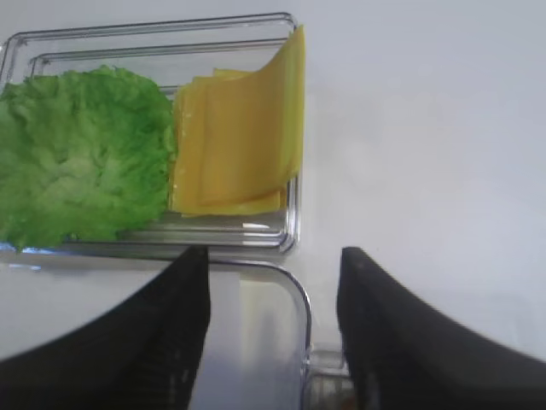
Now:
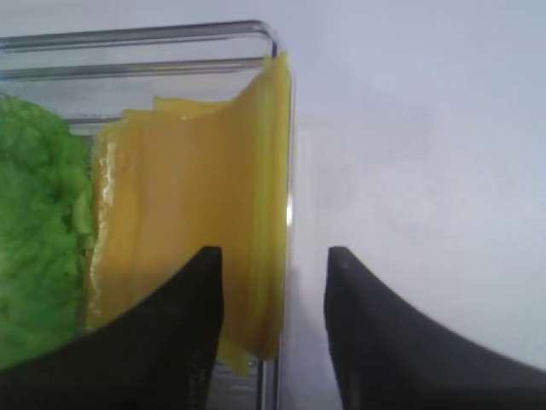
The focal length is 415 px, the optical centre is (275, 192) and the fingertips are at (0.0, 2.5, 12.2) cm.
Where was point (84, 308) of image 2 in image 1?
[170, 197]
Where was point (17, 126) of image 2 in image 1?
[123, 87]
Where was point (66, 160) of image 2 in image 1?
[157, 106]
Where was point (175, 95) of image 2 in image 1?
[227, 66]
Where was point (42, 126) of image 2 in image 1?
[140, 87]
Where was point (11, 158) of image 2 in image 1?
[121, 105]
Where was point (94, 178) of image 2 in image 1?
[175, 118]
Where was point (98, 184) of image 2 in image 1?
[178, 121]
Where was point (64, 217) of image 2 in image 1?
[158, 138]
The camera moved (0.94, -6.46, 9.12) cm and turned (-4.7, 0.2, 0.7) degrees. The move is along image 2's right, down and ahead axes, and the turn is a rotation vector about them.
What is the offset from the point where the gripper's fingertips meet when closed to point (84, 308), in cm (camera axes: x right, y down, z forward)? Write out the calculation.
Match in image 1: (170, 197)
Lens distortion: small
With the camera's turn undone = (170, 197) rotated by (4.7, -0.2, -0.7) degrees = (168, 164)
Shift in y = 164 − 308 = -144 px
Pixels from centre = 164 − 192 = -28 px
Depth = (focal length × move down − pixels from centre × move ahead) / shift = (415 × (-6.46) − (-28) × 9.12) / (-144) = (-2680.9 − (-255.36)) / (-144) = -2425.54 / (-144) = 16.8 cm
Right of the camera = (x − centre x) × depth / focal length = (84 − 275) × 16.8 / 415 = -7.7 cm
Down from the camera = (y − centre y) × depth / focal length = (308 − 192) × 16.8 / 415 = 4.7 cm
From the fingertips = (right, down, depth) − fingertips = (-7.7, 4.7, 16.8) − (0.0, 2.5, 12.2) = (-7.7, 2.2, 4.6) cm
Would closing now pinch that exact spot? no
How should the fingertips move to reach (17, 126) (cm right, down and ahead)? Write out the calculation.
Match in image 1: (123, 87)
Lens distortion: small
With the camera's turn undone = (123, 87) rotated by (4.7, -0.2, -0.7) degrees = (116, 52)
Shift in x = 116 − 17 = 99 px
Pixels from centre = 116 − 275 = -159 px
Depth = (focal length × move right − pixels from centre × move ahead) / shift = (415 × 0.94 − (-159) × 9.12) / 99 = (390.1 − (-1450.08)) / 99 = 1840.18 / 99 = 18.6 cm
Right of the camera ≈ -11.4 cm
Down from the camera ≈ -2.9 cm
From the fingertips = (right, down, depth) − fingertips = (-11.4, -2.9, 18.6) − (0.0, 2.5, 12.2) = (-11.4, -5.4, 6.4) cm
Would closing now pinch that exact spot? no
